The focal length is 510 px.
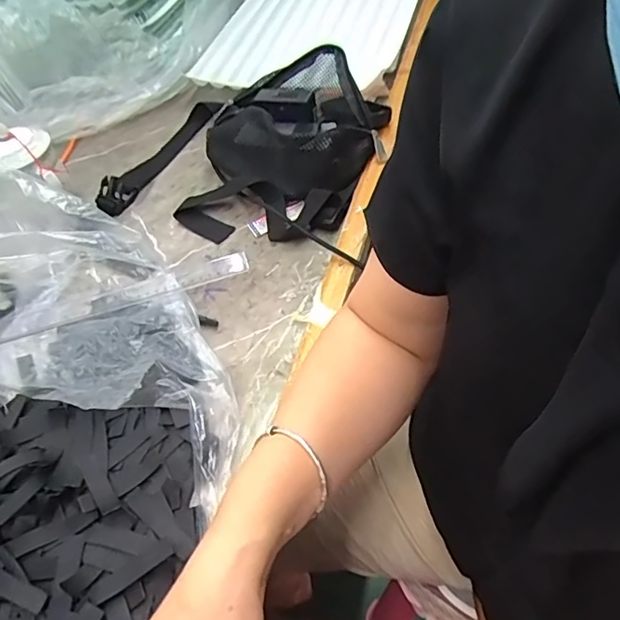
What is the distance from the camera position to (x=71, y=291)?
0.583m

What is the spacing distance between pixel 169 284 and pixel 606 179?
463mm

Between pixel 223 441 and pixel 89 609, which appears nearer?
pixel 89 609

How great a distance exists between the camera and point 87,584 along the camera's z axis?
1.229 feet

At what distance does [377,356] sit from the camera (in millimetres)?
368

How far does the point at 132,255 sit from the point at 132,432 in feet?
0.680

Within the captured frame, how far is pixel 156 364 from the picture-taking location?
0.473 metres

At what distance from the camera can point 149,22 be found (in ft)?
2.696

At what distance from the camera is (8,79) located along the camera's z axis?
2.543 ft

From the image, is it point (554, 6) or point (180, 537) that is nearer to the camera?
point (554, 6)

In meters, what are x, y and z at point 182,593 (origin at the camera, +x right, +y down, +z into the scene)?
(-0.067, 0.149, 0.270)

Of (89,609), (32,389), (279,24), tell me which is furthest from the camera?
(279,24)

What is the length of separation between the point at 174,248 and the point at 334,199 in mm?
200

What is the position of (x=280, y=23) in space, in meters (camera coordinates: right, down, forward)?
(-0.052, -0.508, 0.907)

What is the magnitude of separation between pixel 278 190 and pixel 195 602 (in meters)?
0.474

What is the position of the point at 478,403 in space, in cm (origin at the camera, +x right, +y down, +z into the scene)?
(10.0, 5.6, 30.5)

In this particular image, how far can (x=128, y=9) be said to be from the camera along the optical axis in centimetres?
78.5

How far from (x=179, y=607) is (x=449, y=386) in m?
0.204

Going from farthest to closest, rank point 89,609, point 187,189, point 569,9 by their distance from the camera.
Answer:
point 187,189, point 89,609, point 569,9

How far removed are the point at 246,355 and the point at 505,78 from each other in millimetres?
354

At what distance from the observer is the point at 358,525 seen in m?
0.500

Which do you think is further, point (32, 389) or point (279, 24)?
point (279, 24)

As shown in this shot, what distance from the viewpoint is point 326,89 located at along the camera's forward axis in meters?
0.751
